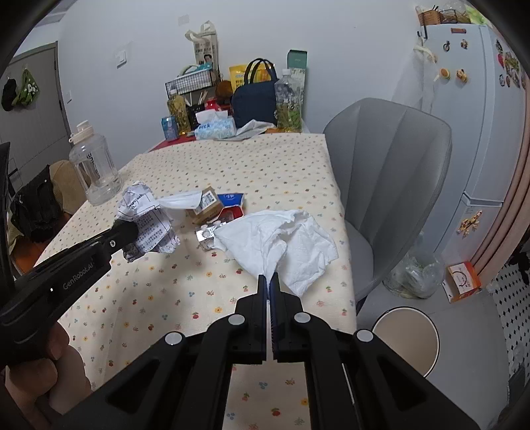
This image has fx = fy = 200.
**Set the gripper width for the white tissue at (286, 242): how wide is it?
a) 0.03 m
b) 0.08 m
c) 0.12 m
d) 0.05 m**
b

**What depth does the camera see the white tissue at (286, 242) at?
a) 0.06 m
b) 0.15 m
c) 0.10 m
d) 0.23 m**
b

